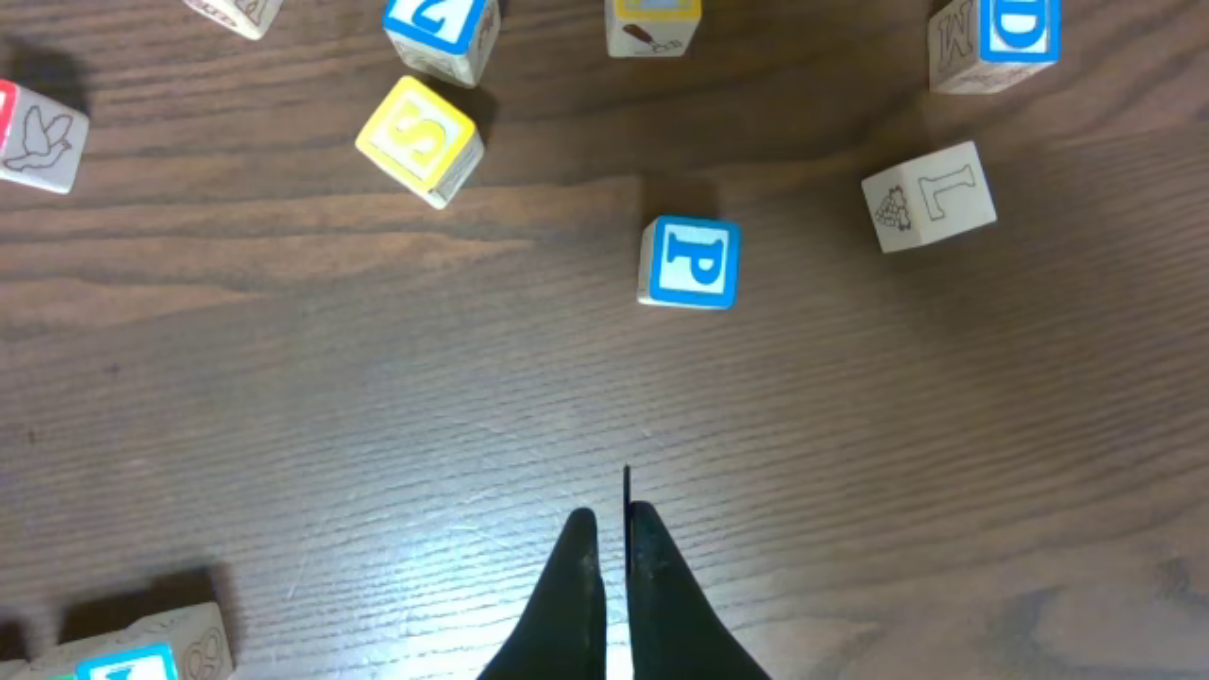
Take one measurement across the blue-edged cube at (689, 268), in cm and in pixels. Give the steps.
Actual span ≈ 3.0 cm
Endpoints: (686, 307), (693, 219)
Span in the image = √((693 − 686)² + (307 − 219)²) = 88 px
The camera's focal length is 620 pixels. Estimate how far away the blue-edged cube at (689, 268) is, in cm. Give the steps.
Distance from the camera = focal length × actual span ÷ span in the image = 620 × 3.0 ÷ 88 = 21.1 cm
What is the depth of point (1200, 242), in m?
0.257
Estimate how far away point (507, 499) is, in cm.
23.6
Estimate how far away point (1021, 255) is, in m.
0.251
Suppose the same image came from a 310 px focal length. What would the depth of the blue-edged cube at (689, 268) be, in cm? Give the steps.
Distance from the camera = focal length × actual span ÷ span in the image = 310 × 3.0 ÷ 88 = 10.6 cm
